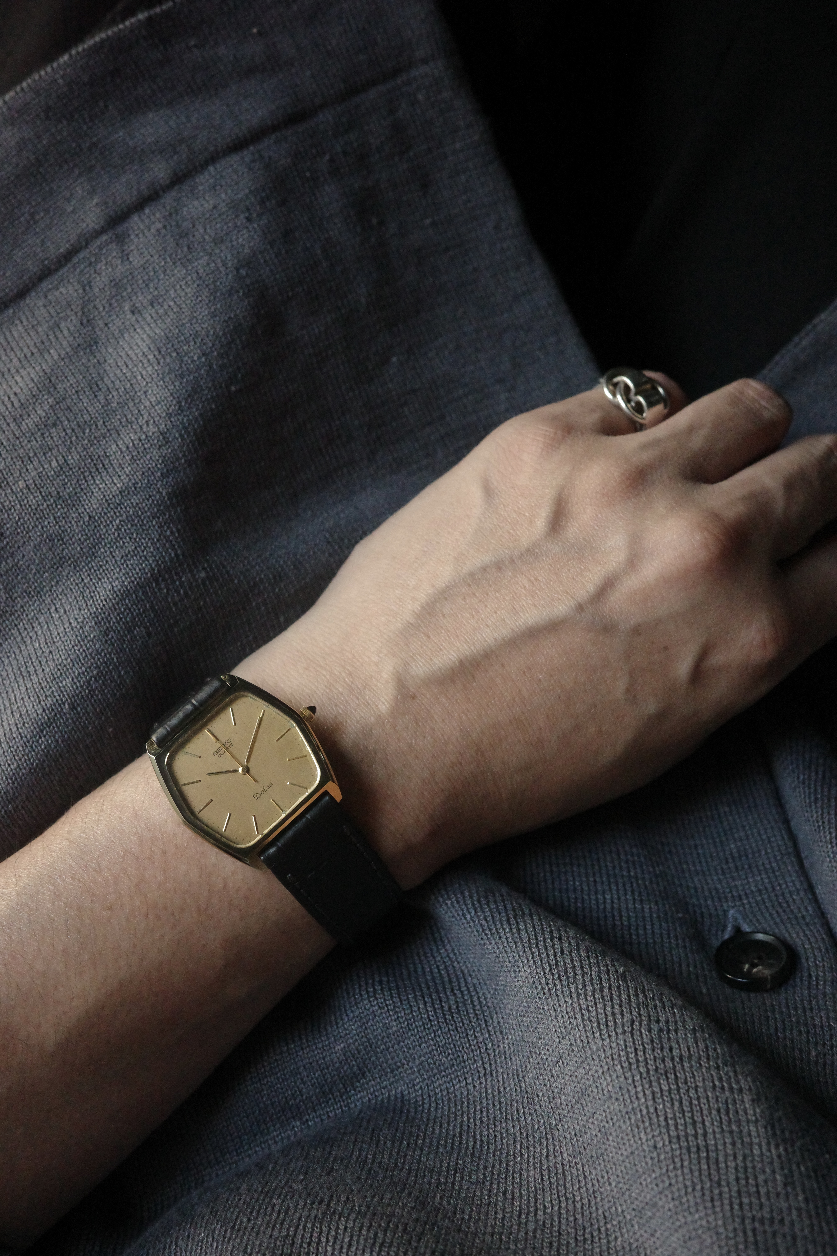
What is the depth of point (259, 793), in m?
0.282
